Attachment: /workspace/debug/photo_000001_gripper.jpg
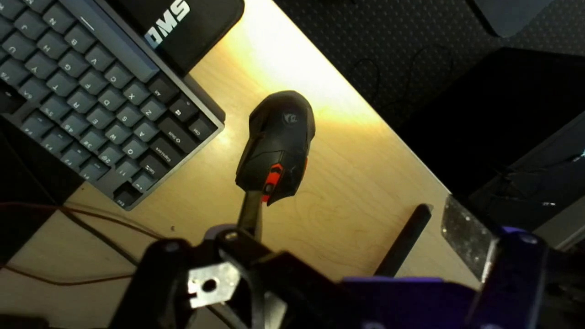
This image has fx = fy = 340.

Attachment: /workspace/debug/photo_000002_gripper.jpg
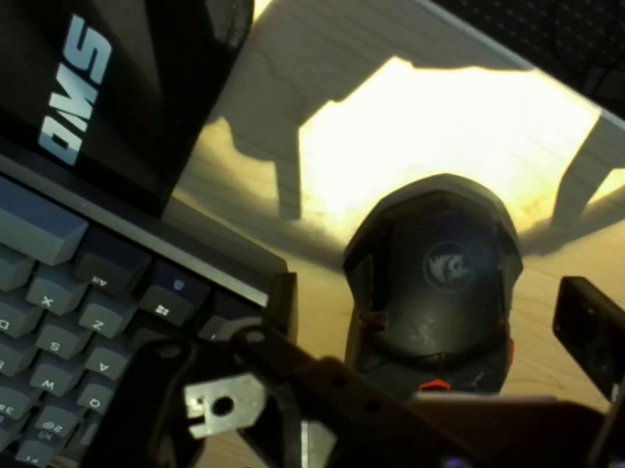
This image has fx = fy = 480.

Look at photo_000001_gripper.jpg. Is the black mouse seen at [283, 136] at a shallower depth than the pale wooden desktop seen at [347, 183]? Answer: yes
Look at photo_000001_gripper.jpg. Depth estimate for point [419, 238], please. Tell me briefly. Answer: That's 446 millimeters.
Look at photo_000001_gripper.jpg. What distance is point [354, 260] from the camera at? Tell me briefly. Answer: Maybe 443 millimeters.
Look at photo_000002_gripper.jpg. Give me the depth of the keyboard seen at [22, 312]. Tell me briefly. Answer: I'd say 179 millimeters.
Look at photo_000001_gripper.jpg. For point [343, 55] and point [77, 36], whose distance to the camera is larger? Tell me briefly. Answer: Point [343, 55] is further away.
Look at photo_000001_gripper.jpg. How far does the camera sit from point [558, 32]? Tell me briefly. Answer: Maybe 1145 millimeters.
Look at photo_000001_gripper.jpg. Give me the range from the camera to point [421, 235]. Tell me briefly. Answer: 444 millimeters or so.
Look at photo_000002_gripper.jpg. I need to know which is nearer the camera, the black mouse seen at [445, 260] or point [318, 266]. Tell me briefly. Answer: That's the black mouse seen at [445, 260].
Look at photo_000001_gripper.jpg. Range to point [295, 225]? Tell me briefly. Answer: 407 millimeters.
